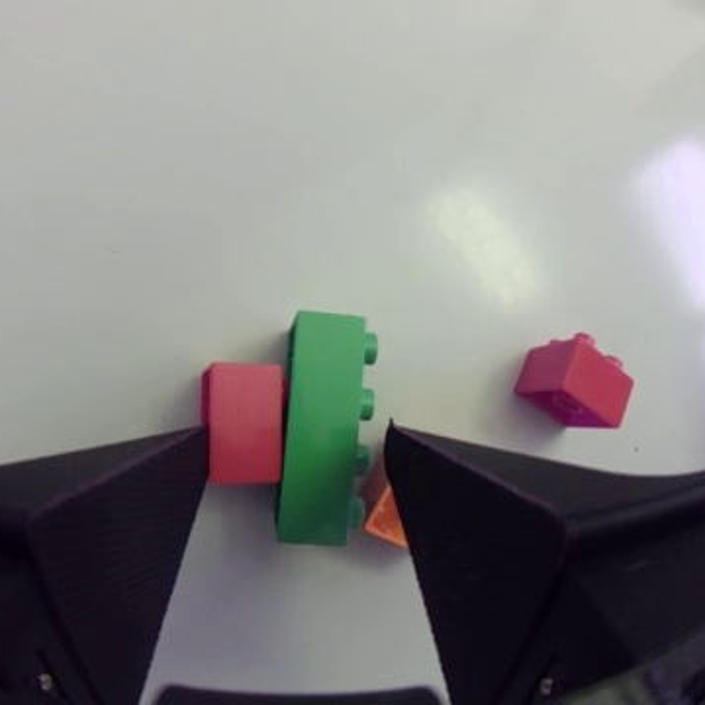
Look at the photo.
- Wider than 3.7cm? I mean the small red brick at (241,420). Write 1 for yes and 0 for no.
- 0
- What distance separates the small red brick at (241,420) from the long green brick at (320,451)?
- approximately 2.5cm
